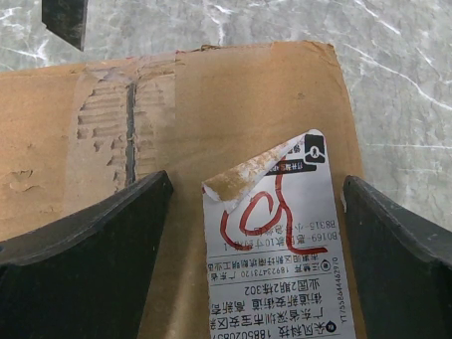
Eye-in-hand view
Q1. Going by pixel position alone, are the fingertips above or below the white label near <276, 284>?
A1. In the picture, the fingertips are above the white label near <276, 284>.

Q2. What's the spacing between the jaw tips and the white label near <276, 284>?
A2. It's 4 cm.

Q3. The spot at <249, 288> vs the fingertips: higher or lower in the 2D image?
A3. The spot at <249, 288> is lower in the 2D image.

